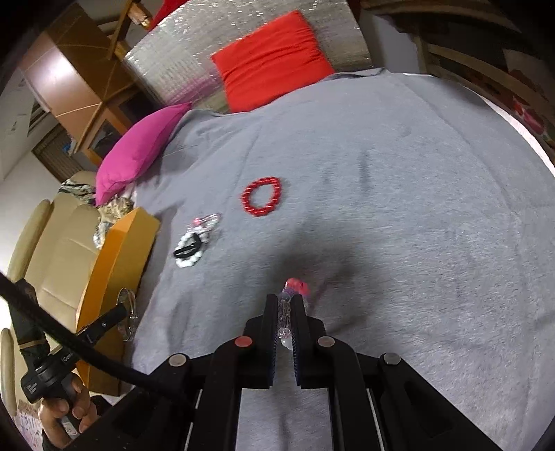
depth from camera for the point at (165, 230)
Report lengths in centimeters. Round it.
36 cm
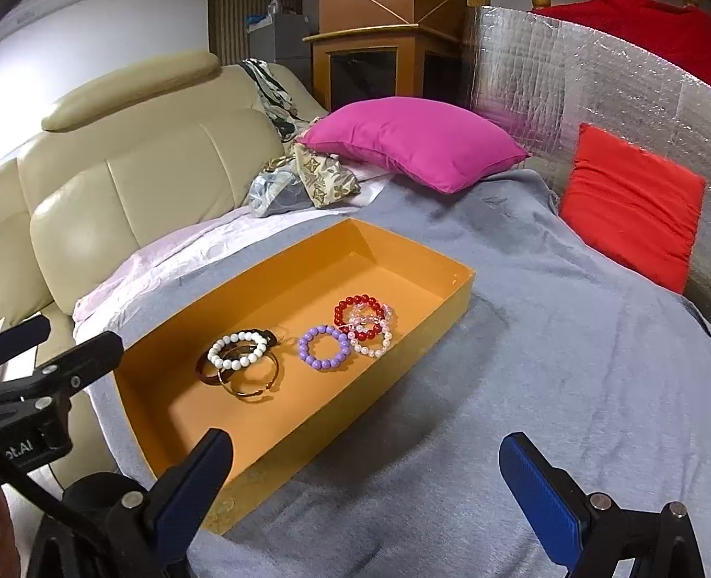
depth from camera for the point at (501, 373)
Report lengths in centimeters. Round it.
30 cm
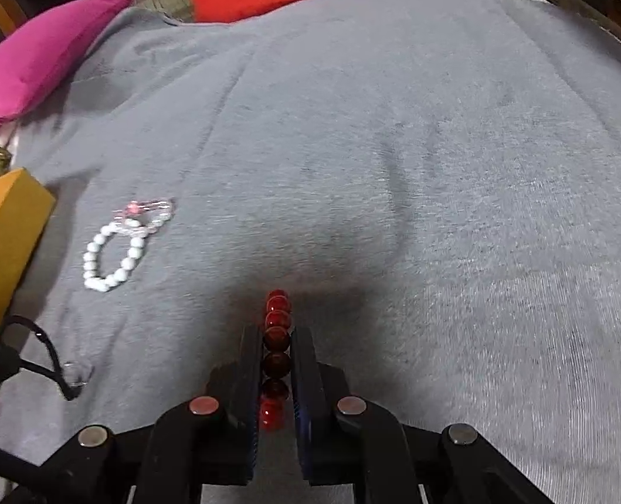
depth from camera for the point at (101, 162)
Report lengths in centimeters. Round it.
35 cm
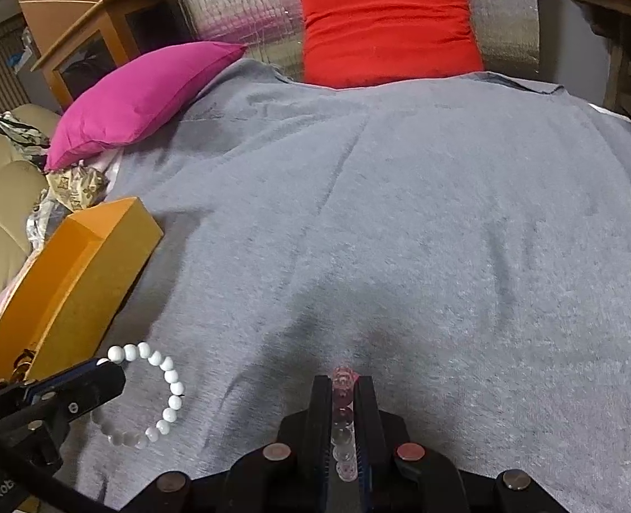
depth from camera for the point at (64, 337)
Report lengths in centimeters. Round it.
26 cm
